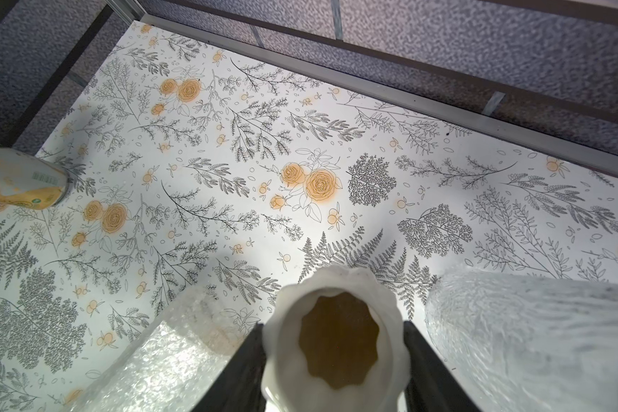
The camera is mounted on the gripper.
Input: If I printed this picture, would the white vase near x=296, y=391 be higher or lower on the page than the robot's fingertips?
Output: Lower.
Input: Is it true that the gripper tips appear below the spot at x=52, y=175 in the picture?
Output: Yes.
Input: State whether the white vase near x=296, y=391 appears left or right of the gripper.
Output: Left.
